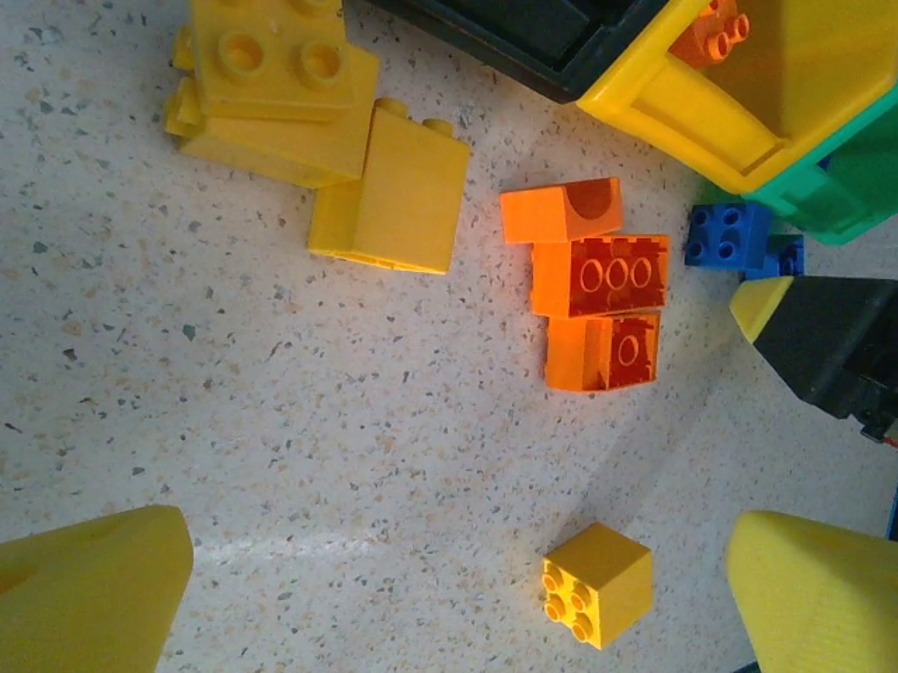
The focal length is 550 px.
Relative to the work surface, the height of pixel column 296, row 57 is 43 mm.
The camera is 161 mm above the work surface.
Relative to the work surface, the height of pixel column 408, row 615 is 0 mm.
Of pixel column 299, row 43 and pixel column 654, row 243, pixel column 299, row 43 is higher.
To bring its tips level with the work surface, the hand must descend 93 mm.
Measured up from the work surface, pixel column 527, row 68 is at 31 mm.
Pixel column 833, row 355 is 74 mm above the work surface.
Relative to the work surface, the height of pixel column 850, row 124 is 67 mm.
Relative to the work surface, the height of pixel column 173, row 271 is 0 mm.
